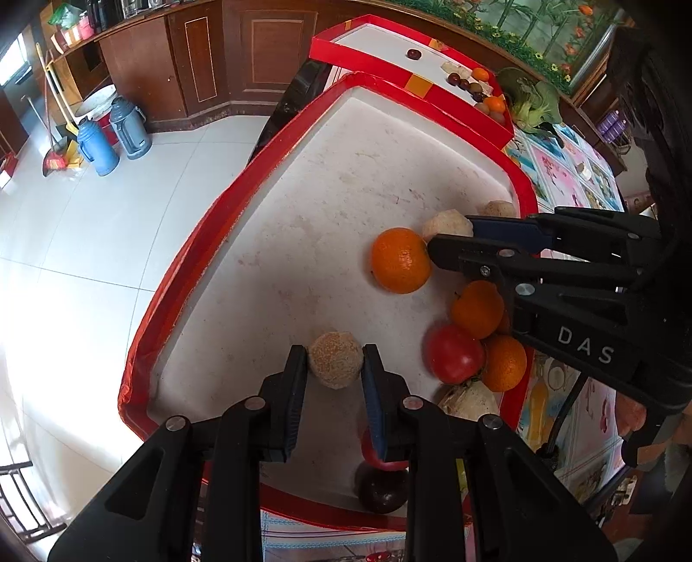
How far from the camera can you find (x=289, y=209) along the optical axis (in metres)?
0.155

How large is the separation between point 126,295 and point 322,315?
40.96 inches

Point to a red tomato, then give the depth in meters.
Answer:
[452, 353], 0.124 meters

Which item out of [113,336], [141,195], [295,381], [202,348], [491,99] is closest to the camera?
[295,381]

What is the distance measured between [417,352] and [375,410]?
0.073 metres

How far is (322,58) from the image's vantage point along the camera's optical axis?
22.8 cm

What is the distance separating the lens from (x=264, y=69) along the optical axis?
95.2 cm

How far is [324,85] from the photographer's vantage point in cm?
21.8

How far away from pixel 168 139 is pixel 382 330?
152.1 cm

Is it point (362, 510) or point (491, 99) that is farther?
point (491, 99)

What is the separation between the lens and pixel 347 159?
17.9 centimetres

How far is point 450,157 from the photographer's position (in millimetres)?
211

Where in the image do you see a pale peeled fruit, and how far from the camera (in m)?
(446,223), 0.130 m

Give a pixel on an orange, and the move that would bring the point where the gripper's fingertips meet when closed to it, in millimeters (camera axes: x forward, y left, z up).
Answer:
(401, 260), offset (-3, -34, 46)

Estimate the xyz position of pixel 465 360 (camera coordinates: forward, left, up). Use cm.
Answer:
(12.1, -6.9, -4.0)

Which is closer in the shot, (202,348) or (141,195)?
(202,348)

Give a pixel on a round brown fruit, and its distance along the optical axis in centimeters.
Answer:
(335, 365), 10.6 centimeters

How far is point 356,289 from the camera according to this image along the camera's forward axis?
5.85 inches

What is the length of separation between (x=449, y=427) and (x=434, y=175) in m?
0.192

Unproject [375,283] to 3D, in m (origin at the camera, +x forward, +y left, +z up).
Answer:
(0.153, -0.025, 0.000)

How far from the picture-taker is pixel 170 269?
0.100m
